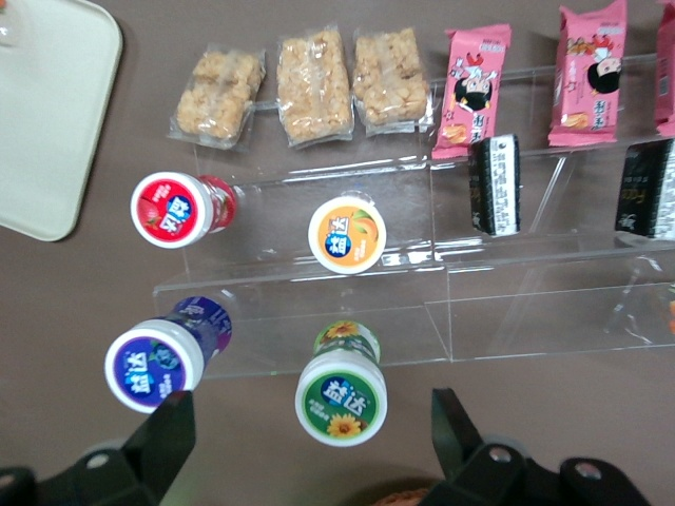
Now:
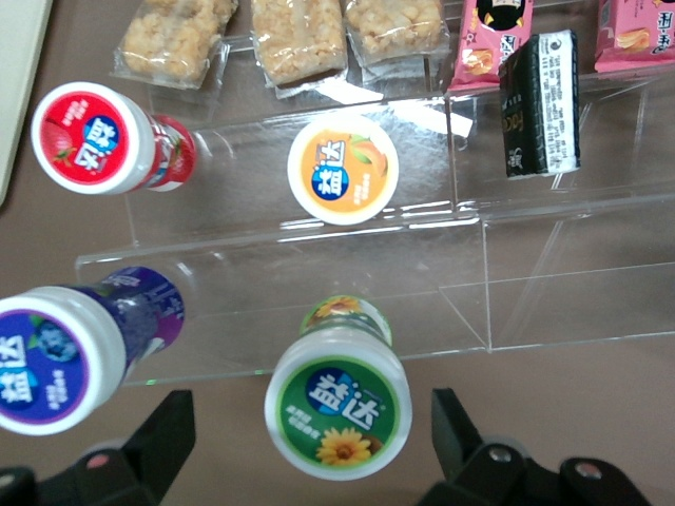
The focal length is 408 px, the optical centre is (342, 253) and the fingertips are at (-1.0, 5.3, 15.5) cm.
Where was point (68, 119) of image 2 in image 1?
[156, 197]
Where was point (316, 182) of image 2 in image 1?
[328, 245]
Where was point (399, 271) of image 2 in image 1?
[386, 301]
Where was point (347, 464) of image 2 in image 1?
[346, 436]
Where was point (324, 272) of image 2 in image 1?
[332, 300]
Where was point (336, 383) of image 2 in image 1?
[339, 386]
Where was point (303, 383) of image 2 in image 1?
[319, 386]
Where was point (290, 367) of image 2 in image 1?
[310, 376]
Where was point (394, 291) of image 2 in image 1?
[383, 316]
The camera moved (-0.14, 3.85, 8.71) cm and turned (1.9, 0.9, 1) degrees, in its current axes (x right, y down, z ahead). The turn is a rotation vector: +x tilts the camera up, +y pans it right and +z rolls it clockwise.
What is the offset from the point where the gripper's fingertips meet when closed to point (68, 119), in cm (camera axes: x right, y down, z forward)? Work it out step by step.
Match in image 1: (156, 197)
Lens distortion: small
With the camera's turn undone = (156, 197) rotated by (-1.9, -0.9, -1) degrees = (148, 214)
Parallax in y = 214 - 119 = 95 px
Pixels from centre = 214 - 253 = -39 px
Depth = (focal length × move down - pixels from centre × move ahead) / parallax = (408 × 3.85 - (-39) × 8.71) / 95 = (1570.8 - (-339.69)) / 95 = 1910.49 / 95 = 20.1 cm
Right of the camera ≈ -13.7 cm
Down from the camera ≈ -6.7 cm
From the fingertips = (right, down, depth) - fingertips = (-13.7, -6.7, 20.1) - (-1.0, 5.3, 15.5) = (-12.7, -12.0, 4.6) cm
Would closing now pinch that exact spot? no
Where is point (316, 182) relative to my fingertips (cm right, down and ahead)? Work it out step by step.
Match in image 1: (328, 245)
Lens distortion: small
With the camera's turn undone = (328, 245) rotated by (-1.9, -0.9, -1) degrees = (322, 259)
Parallax in y = 259 - 182 = 77 px
Pixels from centre = 259 - 253 = 6 px
Depth = (focal length × move down - pixels from centre × move ahead) / parallax = (408 × 3.85 - 6 × 8.71) / 77 = (1570.8 - 52.26) / 77 = 1518.54 / 77 = 19.7 cm
Right of the camera = (x - centre x) × depth / focal length = (316 - 342) × 19.7 / 408 = -1.3 cm
Down from the camera = (y - centre y) × depth / focal length = (182 - 253) × 19.7 / 408 = -3.4 cm
From the fingertips = (right, down, depth) - fingertips = (-1.3, -3.4, 19.7) - (-1.0, 5.3, 15.5) = (-0.3, -8.7, 4.2) cm
Would closing now pinch that exact spot? no
